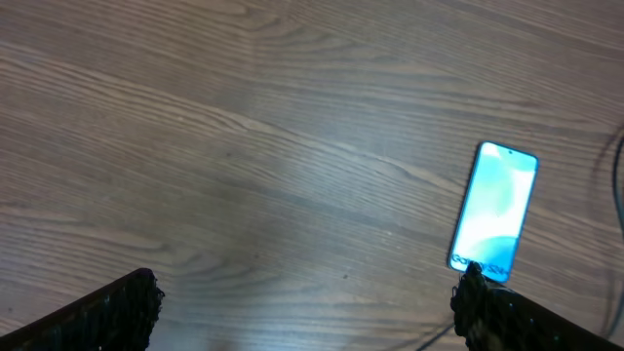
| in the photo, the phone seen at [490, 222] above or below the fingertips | above |
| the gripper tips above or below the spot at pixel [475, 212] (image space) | below |
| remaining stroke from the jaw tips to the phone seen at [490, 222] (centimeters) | 24.1 |
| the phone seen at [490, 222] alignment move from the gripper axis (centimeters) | right: 21.1, down: 14.2 |
